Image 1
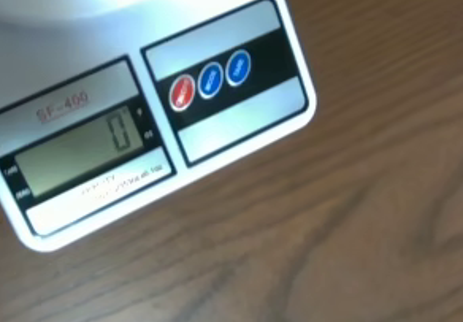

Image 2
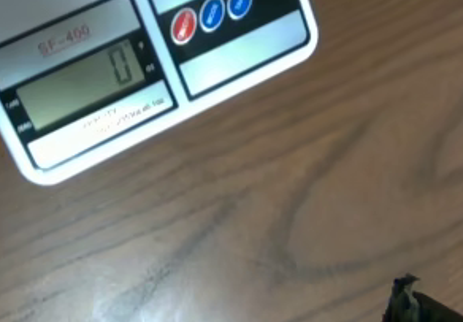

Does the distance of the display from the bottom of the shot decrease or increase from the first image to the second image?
Increase.
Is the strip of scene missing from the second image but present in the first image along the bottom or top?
Top.
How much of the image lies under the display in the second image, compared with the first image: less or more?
More.
